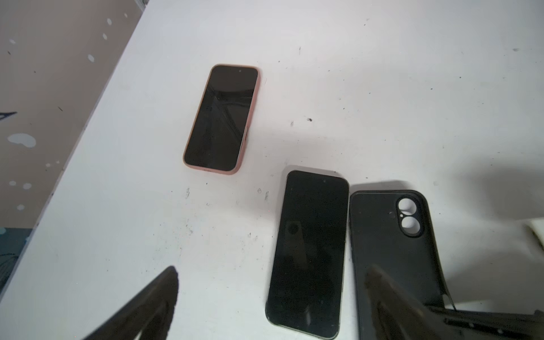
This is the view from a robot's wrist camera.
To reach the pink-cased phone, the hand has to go left.
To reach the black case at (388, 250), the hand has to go right.
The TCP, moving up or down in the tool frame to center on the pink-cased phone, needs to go 0.027m up.
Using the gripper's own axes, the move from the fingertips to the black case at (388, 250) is 0.122m right, 0.072m down and 0.075m forward.
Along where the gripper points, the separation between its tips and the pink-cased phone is 0.194m.
